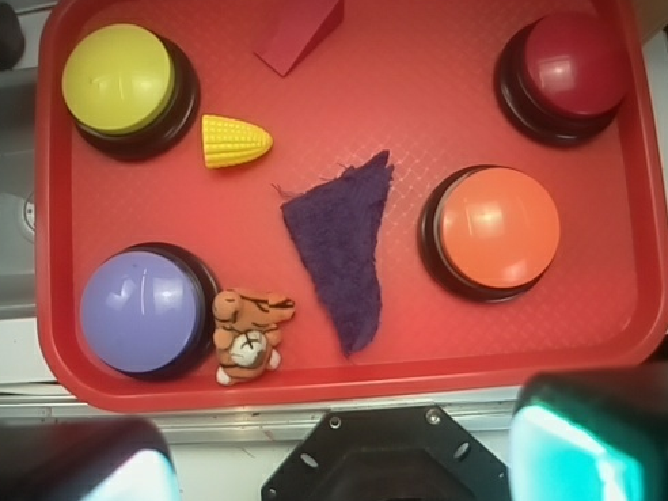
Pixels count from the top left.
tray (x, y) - (642,292)
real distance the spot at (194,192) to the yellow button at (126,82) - 75 millimetres
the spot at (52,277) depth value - 282 millimetres
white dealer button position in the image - can't see any white dealer button
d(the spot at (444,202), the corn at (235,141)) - 130 millimetres
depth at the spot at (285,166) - 296 millimetres
